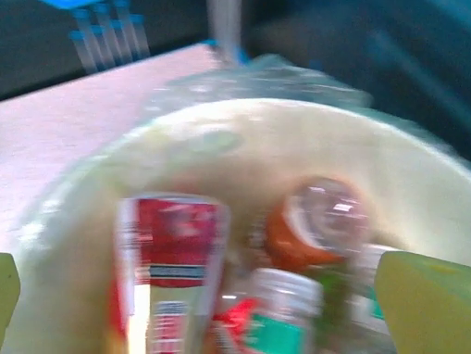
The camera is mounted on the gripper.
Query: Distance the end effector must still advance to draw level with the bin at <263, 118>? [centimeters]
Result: 14.1 cm.
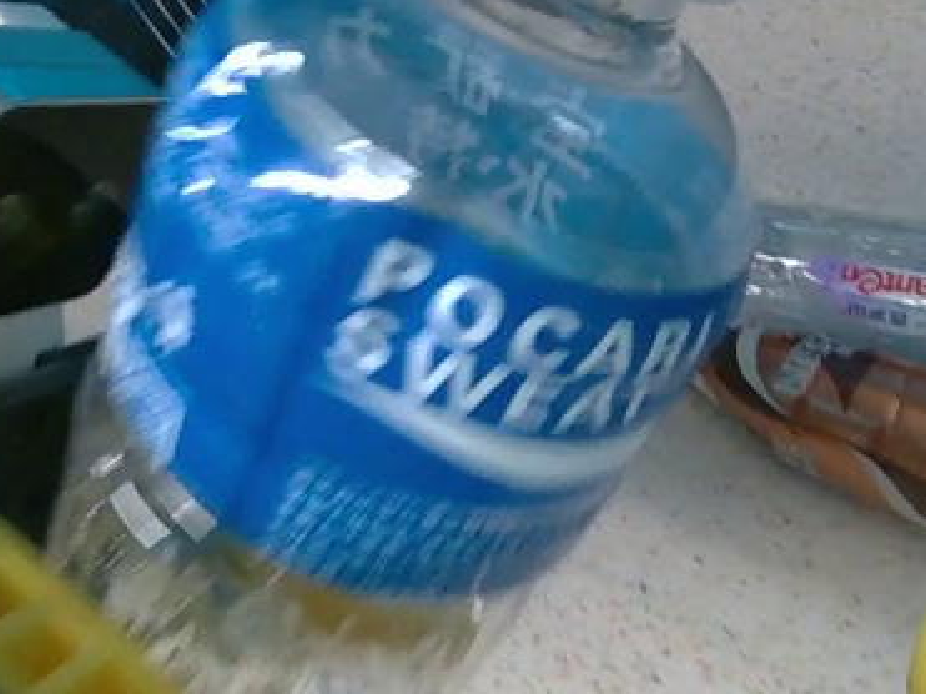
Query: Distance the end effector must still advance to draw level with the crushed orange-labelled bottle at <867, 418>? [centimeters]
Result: 23.7 cm.
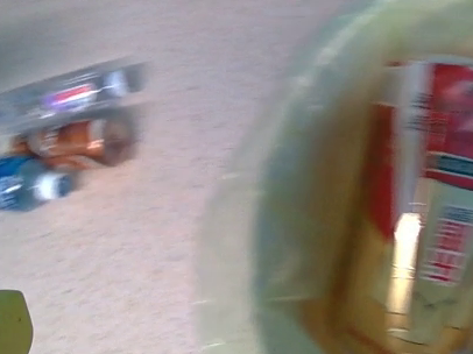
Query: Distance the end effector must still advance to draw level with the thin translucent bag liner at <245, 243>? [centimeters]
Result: 6.1 cm.
